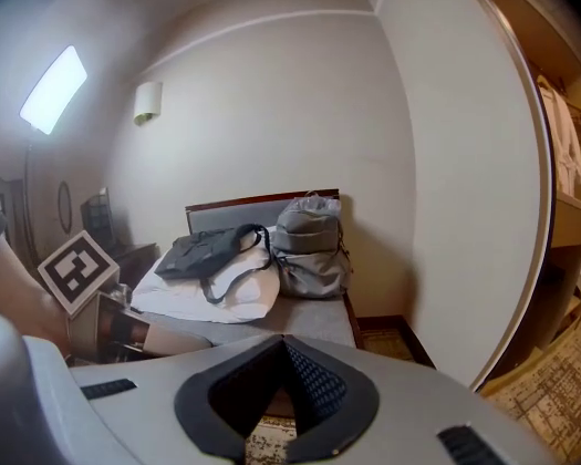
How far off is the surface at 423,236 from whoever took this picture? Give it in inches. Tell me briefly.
The surface at 423,236 is at a depth of 30.2 in.
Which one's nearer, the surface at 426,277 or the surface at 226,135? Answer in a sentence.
Of the surface at 426,277 and the surface at 226,135, nearest the camera position is the surface at 426,277.
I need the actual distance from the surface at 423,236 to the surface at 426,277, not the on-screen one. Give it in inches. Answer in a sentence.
Between the surface at 423,236 and the surface at 426,277, the distance is 8.5 in.
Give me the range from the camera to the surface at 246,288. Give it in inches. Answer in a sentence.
From where the picture was taken, the surface at 246,288 is about 20.0 in away.
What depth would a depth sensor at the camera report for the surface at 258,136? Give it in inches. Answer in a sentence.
The distance between the lens and the surface at 258,136 is 33.5 in.
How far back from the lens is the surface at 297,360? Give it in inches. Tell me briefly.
The scene depth at the surface at 297,360 is 3.1 in.
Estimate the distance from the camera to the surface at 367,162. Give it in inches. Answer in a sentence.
The surface at 367,162 lies at roughly 32.2 in from the camera.
